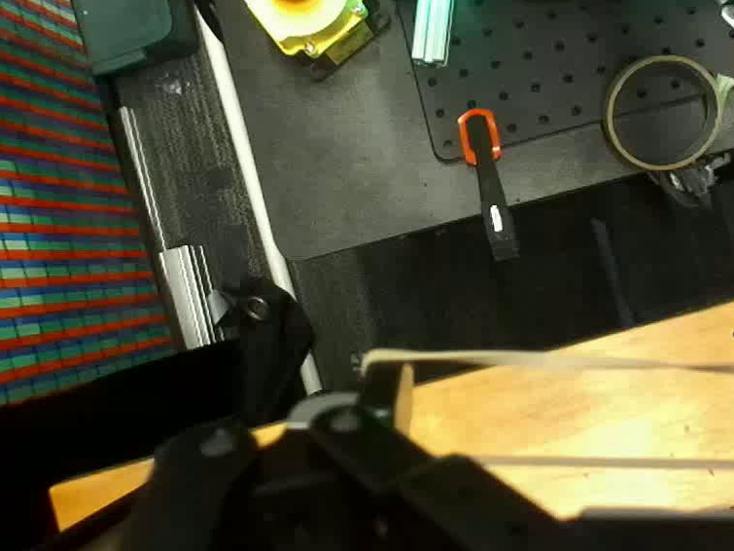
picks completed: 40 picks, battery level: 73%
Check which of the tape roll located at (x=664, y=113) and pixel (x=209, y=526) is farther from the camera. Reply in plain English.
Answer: Farther: the tape roll located at (x=664, y=113)
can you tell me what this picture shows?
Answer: it's a view from above of a dark work surface with a roll of tape, a black and orange tool and a yellow device on it, with a wooden surface and parts of a gripper in front.
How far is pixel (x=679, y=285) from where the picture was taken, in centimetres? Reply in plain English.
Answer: Roughly 131.5 centimetres.
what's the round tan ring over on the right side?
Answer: it looks like a roll of tape.
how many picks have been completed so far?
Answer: 40 picks
